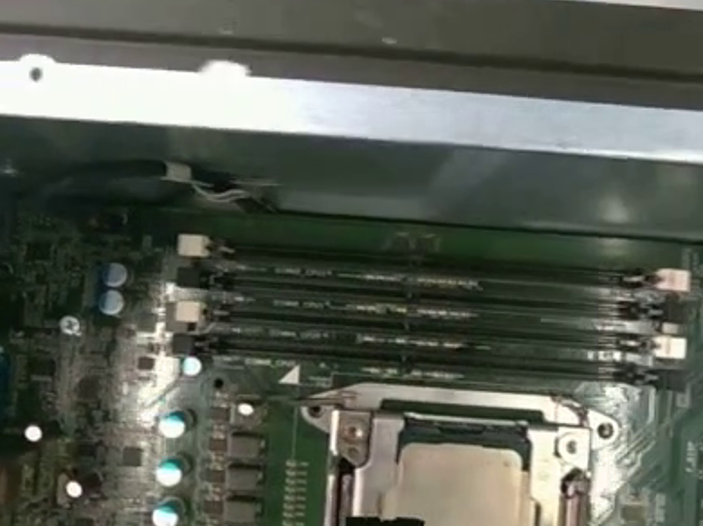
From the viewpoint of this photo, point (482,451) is twenty-two centimetres away.
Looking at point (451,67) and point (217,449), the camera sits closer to point (451,67).
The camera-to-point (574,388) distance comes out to twenty-three centimetres.
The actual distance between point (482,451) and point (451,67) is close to sixteen centimetres.
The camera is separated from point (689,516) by twenty-three centimetres.
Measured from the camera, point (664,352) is twenty-two centimetres away.
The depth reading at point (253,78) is nine centimetres.
